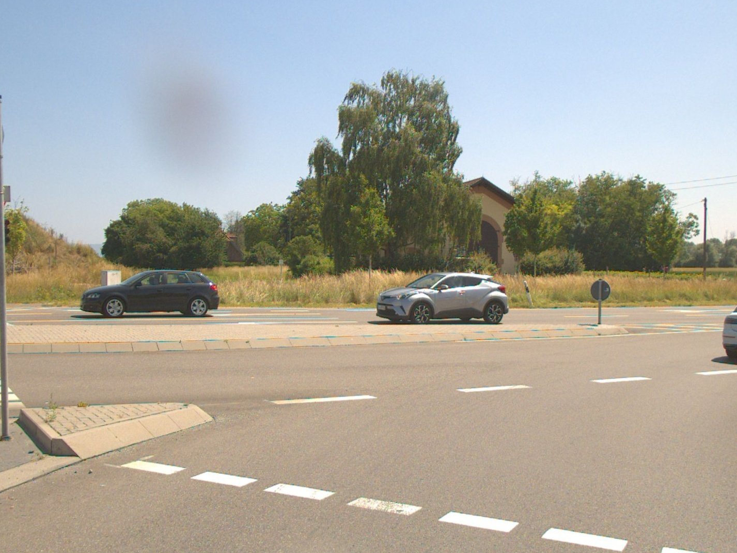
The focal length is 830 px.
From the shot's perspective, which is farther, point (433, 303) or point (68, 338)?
point (433, 303)

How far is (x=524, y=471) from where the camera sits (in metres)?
7.01

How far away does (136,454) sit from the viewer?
7105 millimetres

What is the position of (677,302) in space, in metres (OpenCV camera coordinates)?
(14.76, 1.20, 40.42)

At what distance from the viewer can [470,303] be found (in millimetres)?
25772

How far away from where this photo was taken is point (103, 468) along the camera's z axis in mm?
6587

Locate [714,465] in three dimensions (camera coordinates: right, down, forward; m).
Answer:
(3.13, 1.63, 7.66)

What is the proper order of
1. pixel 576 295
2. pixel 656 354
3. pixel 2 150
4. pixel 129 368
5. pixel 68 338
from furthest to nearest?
1. pixel 576 295
2. pixel 656 354
3. pixel 68 338
4. pixel 129 368
5. pixel 2 150

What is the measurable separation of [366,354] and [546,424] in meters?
7.46

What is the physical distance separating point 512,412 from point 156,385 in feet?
16.1

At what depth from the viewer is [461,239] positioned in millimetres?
65291

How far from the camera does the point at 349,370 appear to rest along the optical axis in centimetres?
1435

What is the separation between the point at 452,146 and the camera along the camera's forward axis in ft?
213

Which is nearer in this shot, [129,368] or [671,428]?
[671,428]

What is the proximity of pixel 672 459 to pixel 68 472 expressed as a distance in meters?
5.34

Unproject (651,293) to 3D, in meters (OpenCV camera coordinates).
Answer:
(14.44, 0.86, 43.09)

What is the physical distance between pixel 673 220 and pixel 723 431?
41936 mm

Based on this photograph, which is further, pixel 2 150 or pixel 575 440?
pixel 575 440

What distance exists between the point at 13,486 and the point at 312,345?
494 inches

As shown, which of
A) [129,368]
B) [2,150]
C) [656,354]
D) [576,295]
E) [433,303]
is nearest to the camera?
[2,150]

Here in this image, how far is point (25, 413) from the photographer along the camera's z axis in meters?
8.37

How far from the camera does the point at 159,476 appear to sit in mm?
6332

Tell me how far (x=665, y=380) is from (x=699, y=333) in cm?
1142
